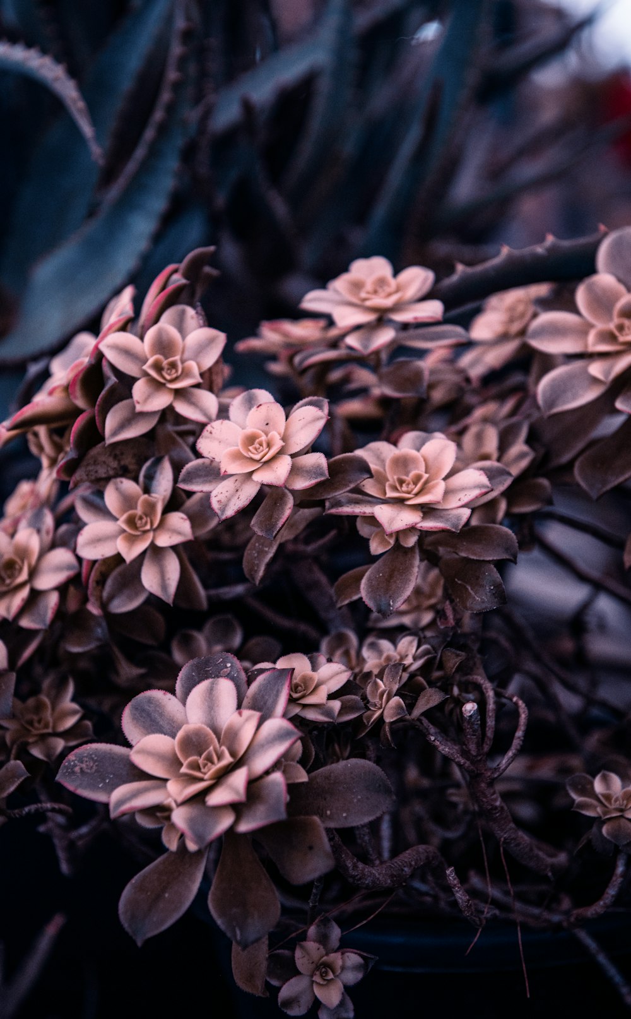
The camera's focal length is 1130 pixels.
The camera's distance to the succulent rosette at (220, 795) comes out to 0.37 m.
Measured from the camera, the dark brown leaf at (242, 893) is 0.38 m away.
The physical width of the dark brown leaf at (242, 893) comes out to 0.02 m.
